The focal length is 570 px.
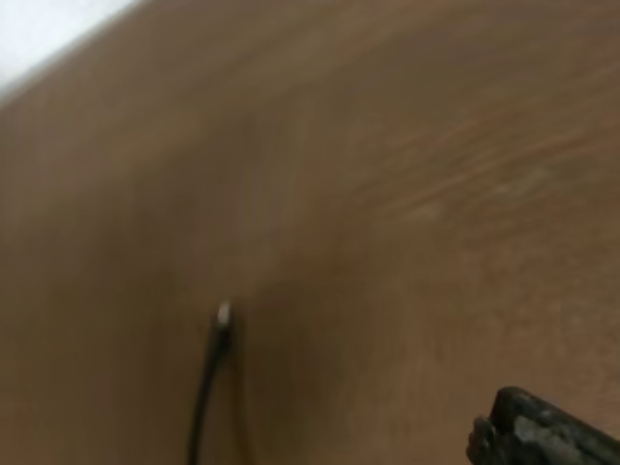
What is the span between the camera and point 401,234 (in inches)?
10.40

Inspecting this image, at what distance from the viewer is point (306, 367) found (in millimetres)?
260

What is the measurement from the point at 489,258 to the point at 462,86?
84mm

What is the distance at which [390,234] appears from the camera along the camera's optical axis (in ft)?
0.873

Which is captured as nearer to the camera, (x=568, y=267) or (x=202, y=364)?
(x=568, y=267)

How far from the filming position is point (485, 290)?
241 mm

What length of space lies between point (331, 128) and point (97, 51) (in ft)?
0.757

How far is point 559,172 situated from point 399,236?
0.221 feet

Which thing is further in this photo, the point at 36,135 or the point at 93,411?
the point at 36,135

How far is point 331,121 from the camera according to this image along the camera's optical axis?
0.301 meters

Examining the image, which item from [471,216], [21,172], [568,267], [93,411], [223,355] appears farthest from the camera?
[21,172]

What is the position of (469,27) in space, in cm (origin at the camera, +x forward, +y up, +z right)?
(28.5, 10.0, 7.6)

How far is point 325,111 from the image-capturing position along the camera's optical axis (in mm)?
305

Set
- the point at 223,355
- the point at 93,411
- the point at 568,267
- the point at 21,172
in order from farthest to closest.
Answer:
the point at 21,172 > the point at 93,411 > the point at 223,355 > the point at 568,267

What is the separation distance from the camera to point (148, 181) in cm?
34.5

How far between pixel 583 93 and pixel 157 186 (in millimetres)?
225

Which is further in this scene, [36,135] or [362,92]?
[36,135]

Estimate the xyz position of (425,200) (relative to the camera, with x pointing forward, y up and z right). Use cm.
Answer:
(26.4, 1.4, 5.0)

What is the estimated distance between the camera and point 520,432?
92 mm

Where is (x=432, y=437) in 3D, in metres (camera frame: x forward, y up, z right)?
(0.230, -0.078, 0.045)

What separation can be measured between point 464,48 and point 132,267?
212 millimetres

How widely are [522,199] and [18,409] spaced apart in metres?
0.299

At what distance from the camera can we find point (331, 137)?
0.977ft
